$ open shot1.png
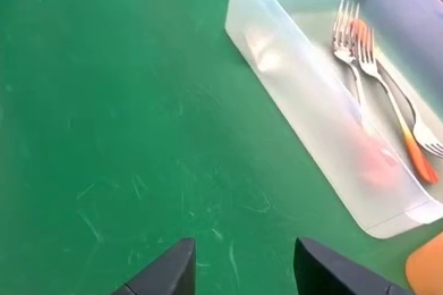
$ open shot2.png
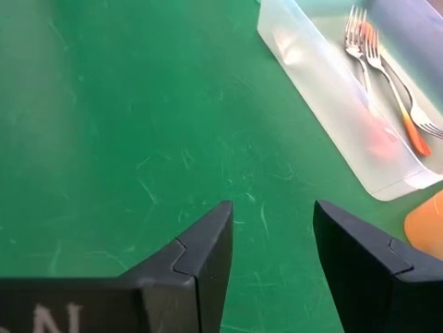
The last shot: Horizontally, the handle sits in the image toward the right.
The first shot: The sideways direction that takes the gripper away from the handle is left.
